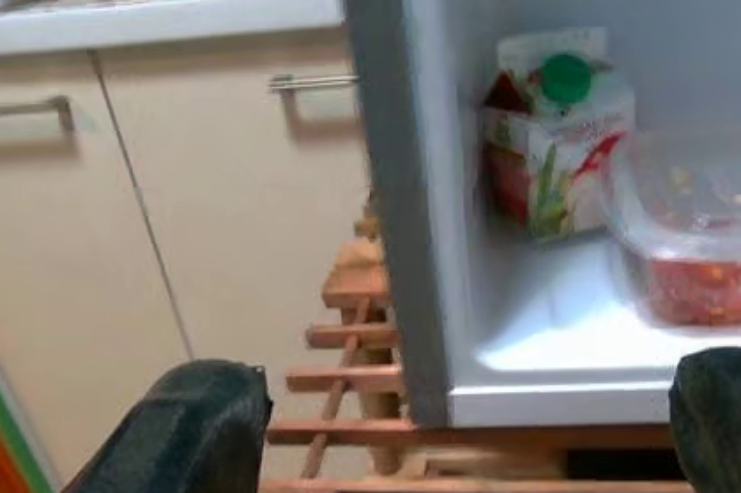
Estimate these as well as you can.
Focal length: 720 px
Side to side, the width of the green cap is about 1 inch.
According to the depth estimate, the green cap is 16 inches from the camera.
